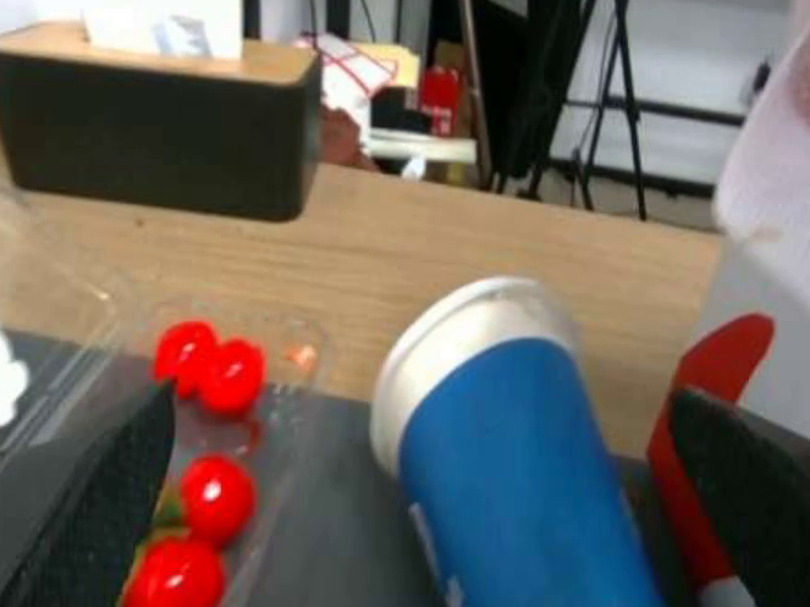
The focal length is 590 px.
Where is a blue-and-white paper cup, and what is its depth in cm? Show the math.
Position in the image: (484, 426)
Endpoints: (430, 565), (624, 499)
Size in pixels = √((624 − 430)² + (565 − 499)²) = 205 px
True size ≈ 6.9 cm
Distance = focal length × true size ÷ size in pixels = 590 × 6.9 ÷ 205 = 19.9 cm
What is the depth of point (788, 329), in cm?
21.4
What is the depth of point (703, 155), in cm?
245.5
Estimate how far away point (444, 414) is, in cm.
21.7
